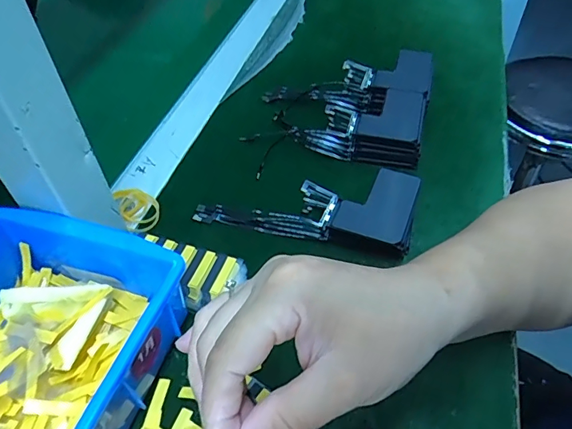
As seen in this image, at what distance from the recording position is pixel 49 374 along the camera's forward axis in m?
0.273

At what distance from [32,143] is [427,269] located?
21.9 cm

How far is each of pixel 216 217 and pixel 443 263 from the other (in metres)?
0.215

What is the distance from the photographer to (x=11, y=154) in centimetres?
26.8

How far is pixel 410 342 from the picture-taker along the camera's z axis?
0.178 metres

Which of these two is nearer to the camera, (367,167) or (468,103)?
(367,167)

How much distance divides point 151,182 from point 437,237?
0.252m

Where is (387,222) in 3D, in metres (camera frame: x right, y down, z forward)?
(0.078, 0.006, 0.343)

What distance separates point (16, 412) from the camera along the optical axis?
0.263 m

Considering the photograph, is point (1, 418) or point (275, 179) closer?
point (1, 418)

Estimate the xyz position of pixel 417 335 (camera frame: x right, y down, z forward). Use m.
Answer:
(0.053, 0.049, 0.180)

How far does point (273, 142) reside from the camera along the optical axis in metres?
0.429

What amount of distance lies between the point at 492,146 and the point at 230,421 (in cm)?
37.2

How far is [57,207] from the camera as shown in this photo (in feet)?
0.967

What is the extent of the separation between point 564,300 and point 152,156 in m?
0.355

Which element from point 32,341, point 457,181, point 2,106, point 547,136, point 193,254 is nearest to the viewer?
point 2,106

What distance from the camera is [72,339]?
28.0cm

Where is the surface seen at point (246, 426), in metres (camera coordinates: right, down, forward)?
(-0.015, 0.083, 0.179)

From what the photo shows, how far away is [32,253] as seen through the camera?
0.319m

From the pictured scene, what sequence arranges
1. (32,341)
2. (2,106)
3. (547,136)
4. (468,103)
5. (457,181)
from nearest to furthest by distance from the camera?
1. (2,106)
2. (32,341)
3. (457,181)
4. (468,103)
5. (547,136)

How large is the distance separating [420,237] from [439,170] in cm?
8.2

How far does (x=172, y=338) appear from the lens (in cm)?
30.5

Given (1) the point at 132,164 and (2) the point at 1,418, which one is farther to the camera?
(1) the point at 132,164
